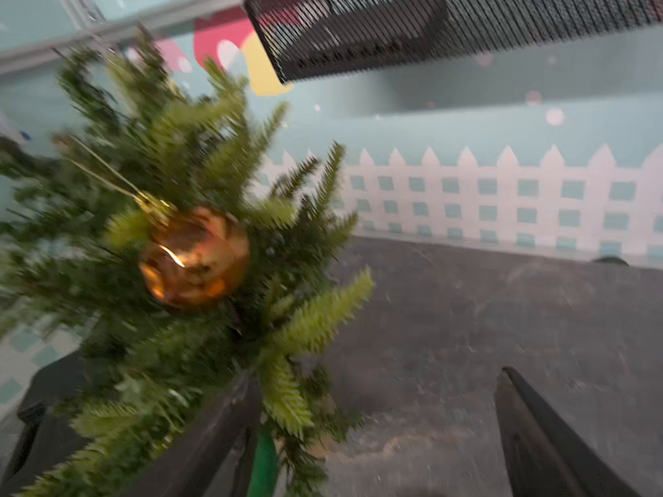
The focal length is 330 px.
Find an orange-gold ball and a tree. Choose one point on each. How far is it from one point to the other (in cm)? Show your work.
Orange-gold ball: at (197, 252), depth ≈ 15.3 cm
Tree: at (178, 146), depth ≈ 17.2 cm
Difference in the image plane ≈ 5.4 cm
Depth difference = 17.2 − 15.3 = 1.9 cm
Total distance = √(difference in the image plane² + depth difference²) = √(5.4² + 1.9²) = 5.7 cm
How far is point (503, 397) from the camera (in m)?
0.08
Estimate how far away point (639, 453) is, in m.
0.31
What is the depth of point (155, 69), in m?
0.20
